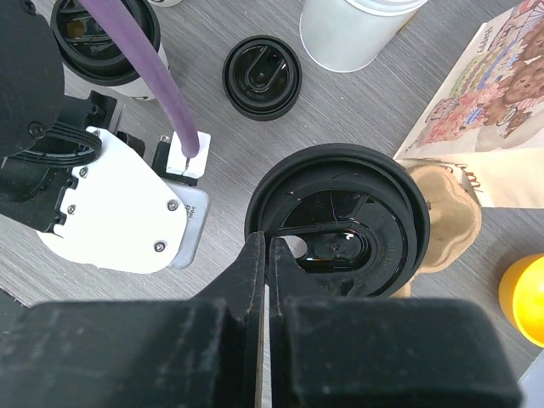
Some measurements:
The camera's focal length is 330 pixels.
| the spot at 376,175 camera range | 15 cm |
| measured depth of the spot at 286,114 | 40 cm |
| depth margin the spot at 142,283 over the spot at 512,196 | 8 cm |
